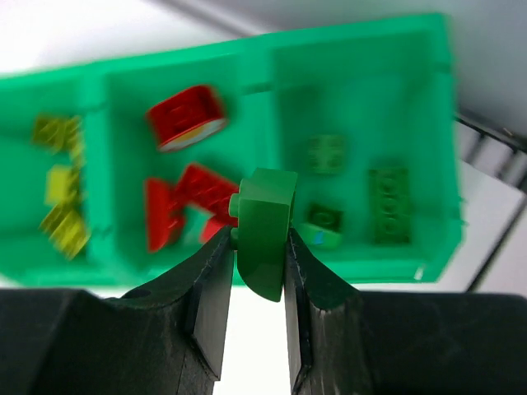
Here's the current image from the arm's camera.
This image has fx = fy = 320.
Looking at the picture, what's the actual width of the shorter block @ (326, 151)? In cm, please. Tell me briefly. Edge to edge, the shorter block @ (326, 151) spans 3cm.
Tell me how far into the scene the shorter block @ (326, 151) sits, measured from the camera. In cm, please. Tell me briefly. In camera coordinates, the shorter block @ (326, 151) has a depth of 27cm.
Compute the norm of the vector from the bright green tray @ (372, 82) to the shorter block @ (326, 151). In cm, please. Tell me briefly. The Euclidean distance from the bright green tray @ (372, 82) to the shorter block @ (326, 151) measures 7cm.
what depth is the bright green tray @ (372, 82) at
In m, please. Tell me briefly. The bright green tray @ (372, 82) has a depth from the camera of 0.27m.
